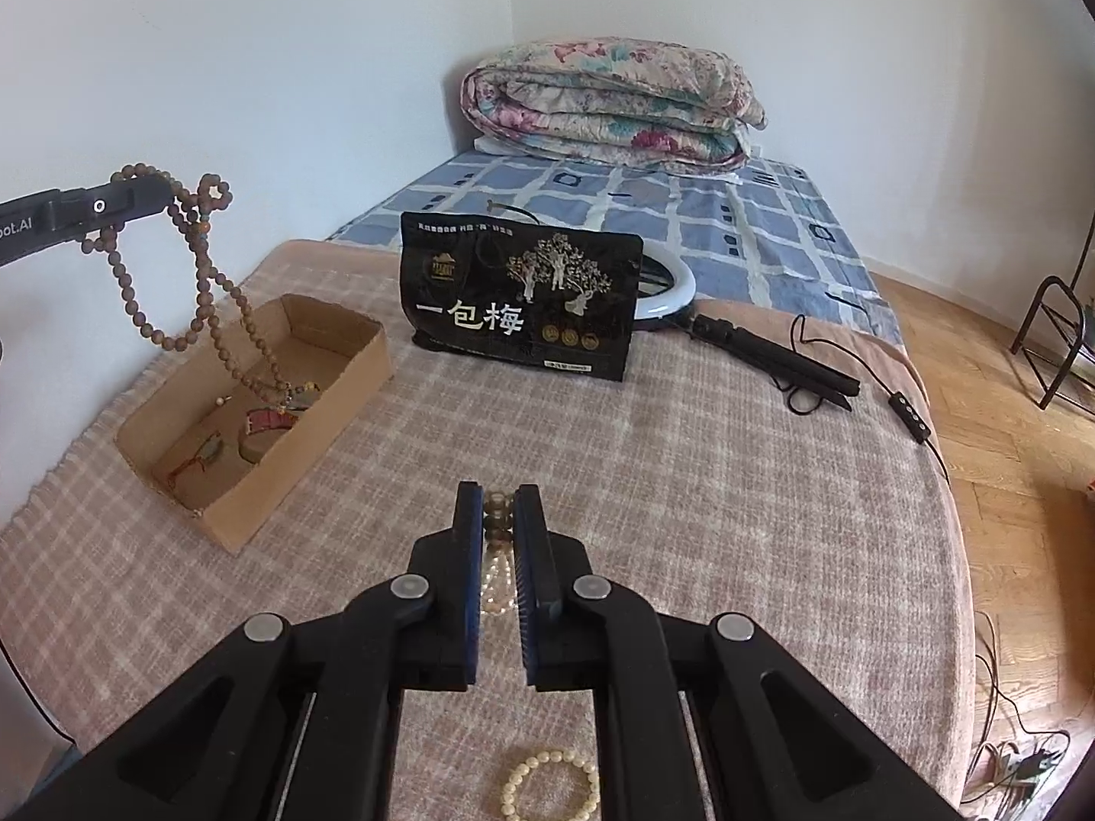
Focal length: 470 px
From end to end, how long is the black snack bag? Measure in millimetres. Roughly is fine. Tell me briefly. It's about 237 millimeters long.
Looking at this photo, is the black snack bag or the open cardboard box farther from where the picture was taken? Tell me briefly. The black snack bag, I'd say.
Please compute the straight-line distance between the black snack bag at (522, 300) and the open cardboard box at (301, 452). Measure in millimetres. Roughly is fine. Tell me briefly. 248 millimeters or so.
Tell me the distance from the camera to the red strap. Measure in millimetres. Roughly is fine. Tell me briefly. About 360 millimeters.
